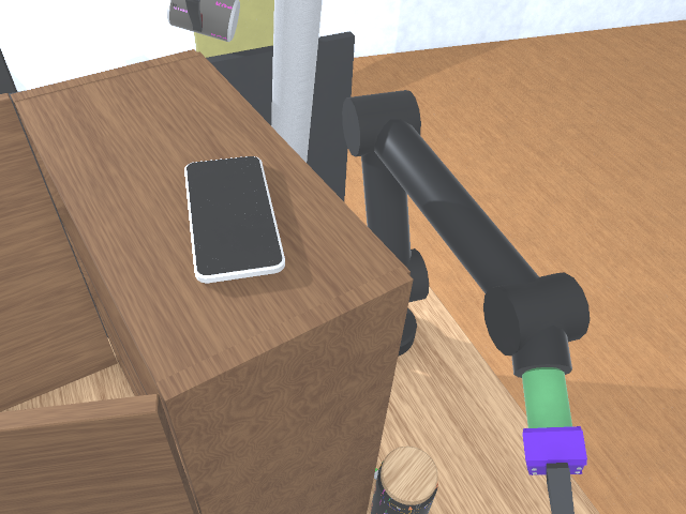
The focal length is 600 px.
**Question:** From where this photo was taken, how far away is the phone at (232, 220), in inches? Roughly is fine.
**Answer:** The depth is 19 inches.

**Question:** How much distance separates the camera from the jar at (405, 483), in inches? Roughly is fine.
**Answer:** That's 28 inches.

**Question:** Which object, the can at (212, 17) or the spot at pixel (392, 492), has more distance to the camera?
**Answer:** It would be the can at (212, 17).

**Question:** Is the spot at pixel (608, 321) in excess of 40 inches from the lens?
**Answer:** yes

**Question:** Estimate the distance between the camera and the spot at pixel (329, 357). [inches] Roughly is fine.
**Answer:** Roughly 19 inches from the viewpoint.

**Question:** Give the depth of the spot at pixel (34, 208) relative to the camera. [inches] Roughly is fine.
**Answer:** The camera is 28 inches from the spot at pixel (34, 208).

